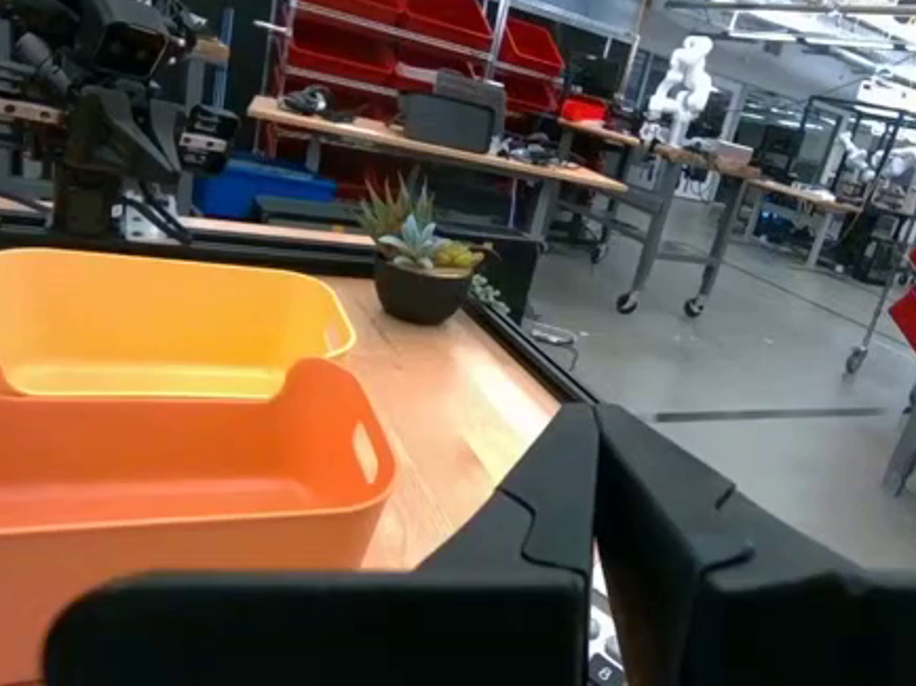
> Seen in this image, does the yellow plastic tray at <79, 324> lie right or left of the gripper?
left
> would sliding the gripper to the right take it further from the orange tray at <26, 497>?
yes
> which way does the yellow plastic tray at <79, 324> move in the image to get to the orange tray at <26, 497>, up or down?
down
